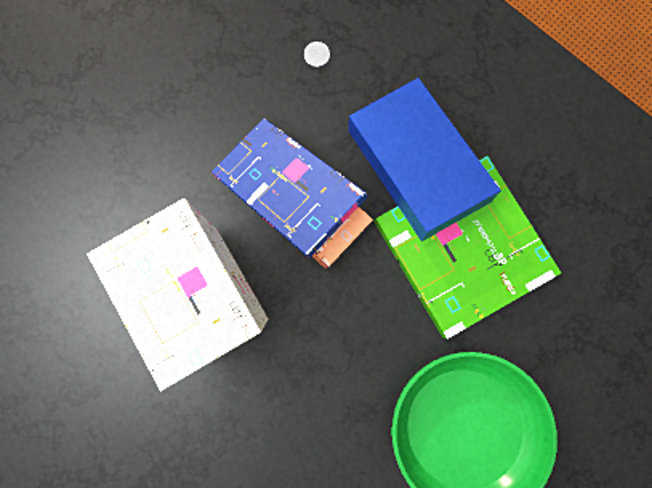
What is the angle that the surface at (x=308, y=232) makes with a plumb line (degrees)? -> 64
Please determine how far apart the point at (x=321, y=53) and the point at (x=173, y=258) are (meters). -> 0.243
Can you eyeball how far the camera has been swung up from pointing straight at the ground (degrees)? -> 6
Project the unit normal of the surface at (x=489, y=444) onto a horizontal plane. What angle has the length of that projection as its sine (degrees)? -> 0
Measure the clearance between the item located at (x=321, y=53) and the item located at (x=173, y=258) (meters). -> 0.150
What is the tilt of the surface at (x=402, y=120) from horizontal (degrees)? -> 10
